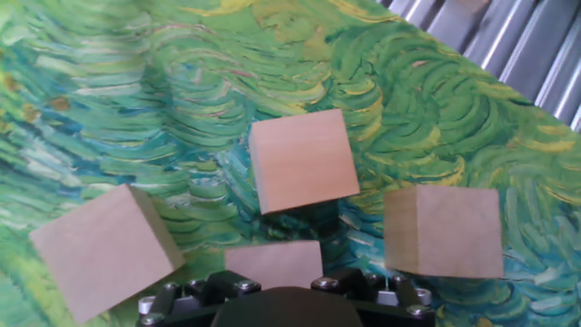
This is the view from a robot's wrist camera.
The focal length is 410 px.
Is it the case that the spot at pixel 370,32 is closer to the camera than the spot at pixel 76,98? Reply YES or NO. NO.
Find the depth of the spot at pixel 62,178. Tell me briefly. 28.9 cm from the camera.
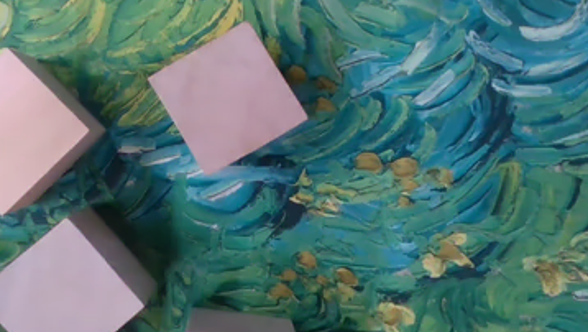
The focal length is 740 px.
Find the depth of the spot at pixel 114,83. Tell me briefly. 41.1 cm from the camera.
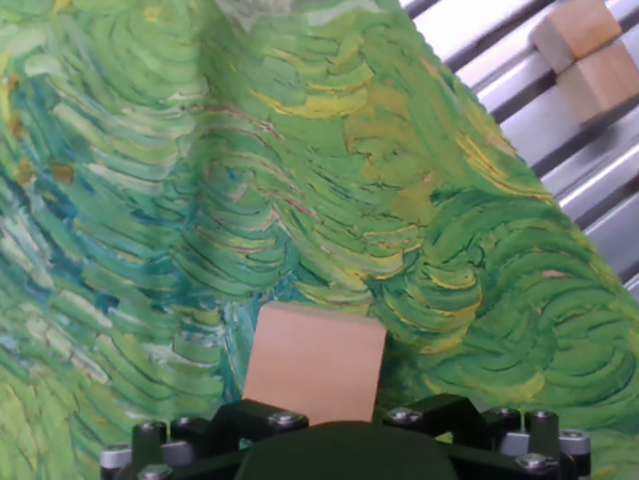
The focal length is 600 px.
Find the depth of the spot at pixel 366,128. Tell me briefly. 34.5 cm from the camera.
